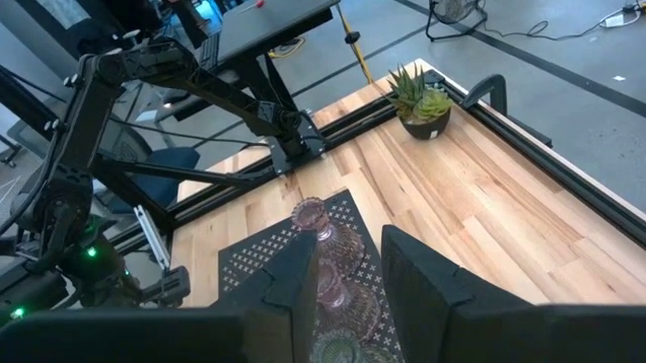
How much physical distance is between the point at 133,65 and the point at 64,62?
495.7 centimetres

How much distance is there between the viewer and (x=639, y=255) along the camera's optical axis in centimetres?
40.4

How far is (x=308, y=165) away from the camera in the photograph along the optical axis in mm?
773

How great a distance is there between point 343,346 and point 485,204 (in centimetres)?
38.8

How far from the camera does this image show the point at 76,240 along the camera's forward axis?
1.247 ft

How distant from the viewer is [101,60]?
0.405 m

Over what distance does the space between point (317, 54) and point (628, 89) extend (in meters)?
2.421

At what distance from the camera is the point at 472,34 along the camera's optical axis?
250.9 centimetres

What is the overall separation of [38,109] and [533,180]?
854mm

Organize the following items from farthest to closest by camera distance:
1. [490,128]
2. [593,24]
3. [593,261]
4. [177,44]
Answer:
[593,24] > [490,128] > [177,44] > [593,261]

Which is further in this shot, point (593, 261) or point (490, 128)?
point (490, 128)

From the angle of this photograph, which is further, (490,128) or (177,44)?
(490,128)

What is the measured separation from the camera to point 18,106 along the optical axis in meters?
0.557

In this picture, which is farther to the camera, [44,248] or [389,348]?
[44,248]

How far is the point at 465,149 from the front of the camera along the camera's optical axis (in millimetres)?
623

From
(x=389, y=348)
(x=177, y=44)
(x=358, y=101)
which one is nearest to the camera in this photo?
(x=389, y=348)

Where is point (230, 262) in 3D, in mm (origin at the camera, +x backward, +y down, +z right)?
(-470, 116, -132)

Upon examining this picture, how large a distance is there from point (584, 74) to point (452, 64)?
30.99 inches

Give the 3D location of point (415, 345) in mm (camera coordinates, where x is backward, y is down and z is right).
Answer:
(-79, 40, 22)

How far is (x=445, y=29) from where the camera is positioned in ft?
8.894

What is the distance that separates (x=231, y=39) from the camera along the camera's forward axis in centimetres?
123.9

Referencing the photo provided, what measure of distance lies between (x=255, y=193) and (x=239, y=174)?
0.057 m

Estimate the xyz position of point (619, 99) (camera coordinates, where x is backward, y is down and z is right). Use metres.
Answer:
(-1.597, -0.398, 1.446)
